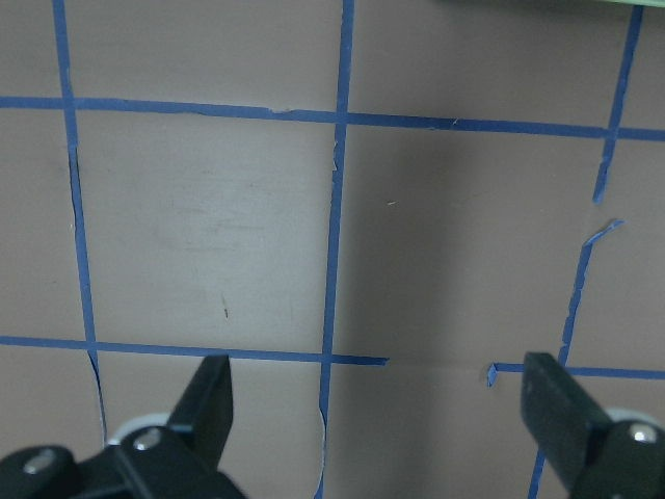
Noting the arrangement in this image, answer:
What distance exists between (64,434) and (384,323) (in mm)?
366

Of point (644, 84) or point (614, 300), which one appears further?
point (614, 300)

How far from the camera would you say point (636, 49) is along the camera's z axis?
1.334 feet

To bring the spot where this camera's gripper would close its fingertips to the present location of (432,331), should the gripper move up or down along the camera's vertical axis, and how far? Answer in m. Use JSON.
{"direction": "down", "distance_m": 0.044}

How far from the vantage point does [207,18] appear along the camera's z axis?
402mm

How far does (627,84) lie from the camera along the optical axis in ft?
1.361

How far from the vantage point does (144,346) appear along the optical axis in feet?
1.607

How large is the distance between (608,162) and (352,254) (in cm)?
24.4

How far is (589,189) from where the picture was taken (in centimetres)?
44.2

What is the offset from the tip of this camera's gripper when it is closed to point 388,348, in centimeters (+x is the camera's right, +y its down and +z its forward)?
(3.6, 6.3, 33.0)

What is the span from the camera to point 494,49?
408 mm

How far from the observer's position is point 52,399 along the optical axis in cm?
51.0

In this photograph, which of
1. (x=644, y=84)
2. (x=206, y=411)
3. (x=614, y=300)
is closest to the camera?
(x=206, y=411)

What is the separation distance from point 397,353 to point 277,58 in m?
0.300

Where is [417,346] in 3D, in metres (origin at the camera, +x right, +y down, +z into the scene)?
(0.077, 0.099, 0.488)

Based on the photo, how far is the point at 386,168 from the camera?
0.437 meters

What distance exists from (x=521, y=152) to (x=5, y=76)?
1.487 feet

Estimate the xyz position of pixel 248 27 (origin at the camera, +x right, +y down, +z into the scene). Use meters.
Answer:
(-0.076, -0.183, 0.404)

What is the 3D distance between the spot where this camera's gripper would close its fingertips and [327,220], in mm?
299

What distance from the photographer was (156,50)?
40.9cm

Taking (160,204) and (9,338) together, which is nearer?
(160,204)

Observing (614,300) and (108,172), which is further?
(614,300)

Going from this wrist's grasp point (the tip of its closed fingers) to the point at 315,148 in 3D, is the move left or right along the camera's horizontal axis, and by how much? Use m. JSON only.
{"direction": "left", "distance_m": 0.034}

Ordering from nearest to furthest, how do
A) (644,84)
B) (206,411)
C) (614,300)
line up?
1. (206,411)
2. (644,84)
3. (614,300)

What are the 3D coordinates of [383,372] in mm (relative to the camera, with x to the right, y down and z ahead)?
(44, 128, 498)

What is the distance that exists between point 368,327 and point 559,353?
0.641 feet

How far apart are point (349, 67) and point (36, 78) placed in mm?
269
